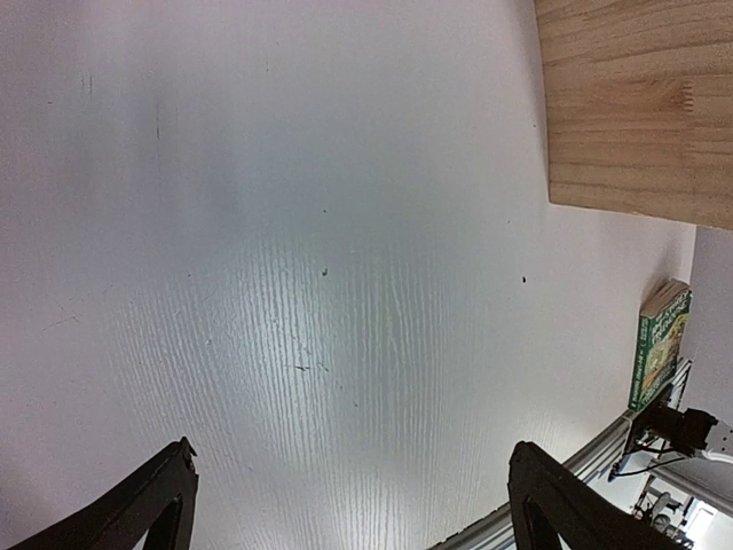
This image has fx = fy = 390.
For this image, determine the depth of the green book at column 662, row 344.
approximately 19.3 in
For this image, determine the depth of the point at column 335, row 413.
approximately 10.0 in
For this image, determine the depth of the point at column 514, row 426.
approximately 14.2 in
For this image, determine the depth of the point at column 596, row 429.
approximately 18.9 in
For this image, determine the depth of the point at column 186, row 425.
approximately 8.2 in
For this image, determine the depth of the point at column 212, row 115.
approximately 7.3 in
